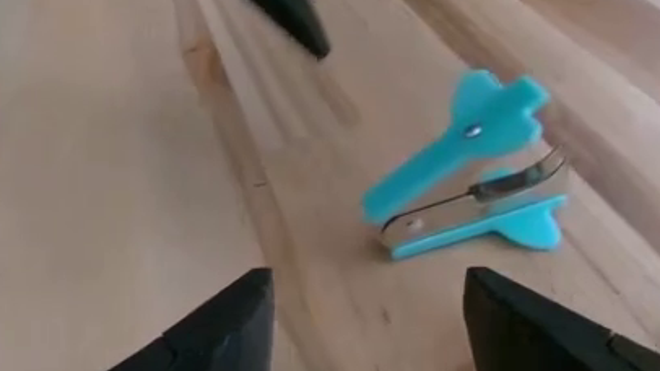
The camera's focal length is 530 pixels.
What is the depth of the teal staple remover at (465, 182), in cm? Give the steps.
Actual size ≈ 4.2 cm
Opposite edges: (460, 86), (468, 238)
Size in the image = √((468 - 460)² + (238 - 86)²) = 152 px
Distance from the camera = focal length × actual size / size in the image = 530 × 4.2 / 152 = 14.6 cm
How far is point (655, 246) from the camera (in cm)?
14.0
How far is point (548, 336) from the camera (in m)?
0.07
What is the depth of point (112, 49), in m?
0.25
